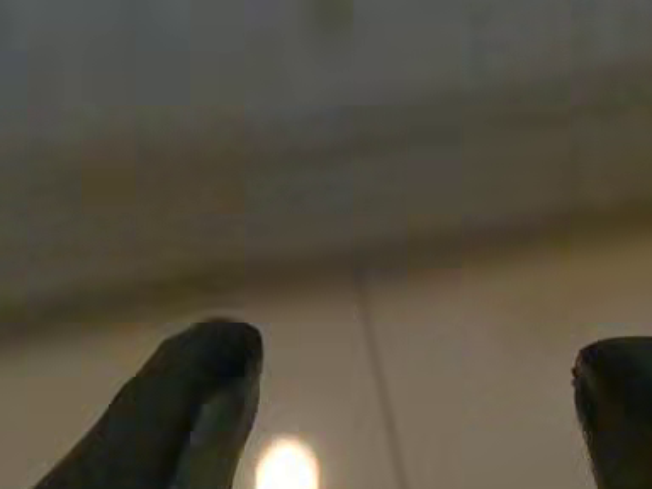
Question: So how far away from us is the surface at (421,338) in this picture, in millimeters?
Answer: About 766 millimeters

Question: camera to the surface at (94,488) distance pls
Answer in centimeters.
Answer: About 6.3 centimeters

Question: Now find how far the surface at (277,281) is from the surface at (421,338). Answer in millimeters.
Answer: About 174 millimeters

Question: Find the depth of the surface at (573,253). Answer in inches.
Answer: About 31.6 inches

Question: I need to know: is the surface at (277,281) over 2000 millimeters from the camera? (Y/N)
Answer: N

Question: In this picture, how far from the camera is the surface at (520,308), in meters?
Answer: About 0.778 meters

